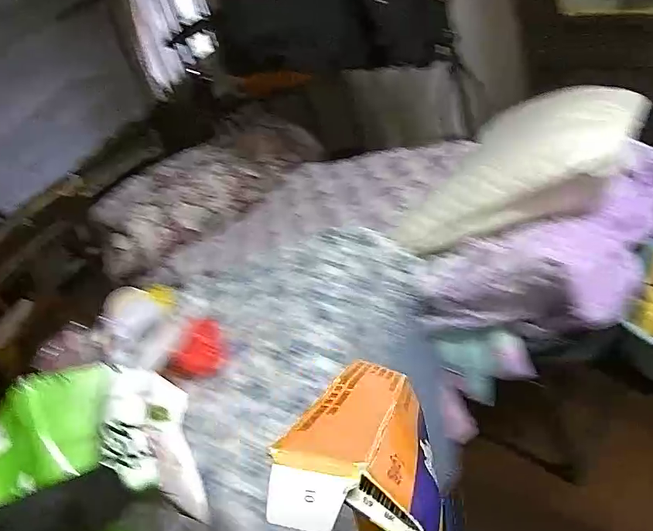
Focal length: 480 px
(1) Who's closer to the camera, the point at (431, 386) or the flattened orange box at (357, 444)?
Solution: The flattened orange box at (357, 444).
(2) Now find how far the point at (254, 381) is from the flattened orange box at (357, 444).
Solution: Approximately 12.1 in.
(3) Depth reading at the point at (25, 286)?
Solution: Approximately 109.6 in.
